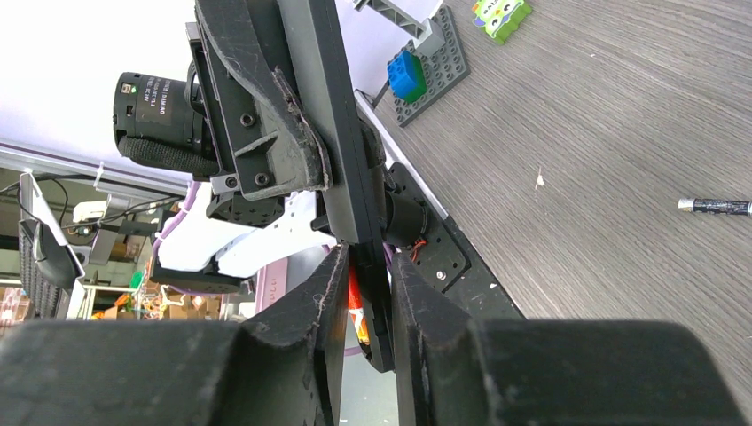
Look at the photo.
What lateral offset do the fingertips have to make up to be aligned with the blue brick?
Right by 3.5 centimetres.
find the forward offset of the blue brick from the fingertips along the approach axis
About 39.1 centimetres.
